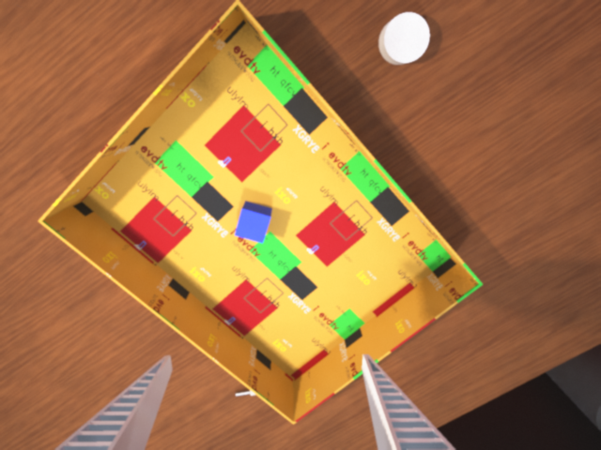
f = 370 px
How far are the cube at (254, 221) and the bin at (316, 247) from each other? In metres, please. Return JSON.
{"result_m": 0.074}
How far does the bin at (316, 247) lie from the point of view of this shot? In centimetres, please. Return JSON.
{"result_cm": 36.6}
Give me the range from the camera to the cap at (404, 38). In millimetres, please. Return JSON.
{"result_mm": 291}
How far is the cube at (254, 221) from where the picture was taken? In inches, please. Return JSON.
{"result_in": 12.9}
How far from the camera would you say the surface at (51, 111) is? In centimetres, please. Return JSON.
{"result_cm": 32.0}
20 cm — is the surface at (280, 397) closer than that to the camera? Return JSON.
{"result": false}
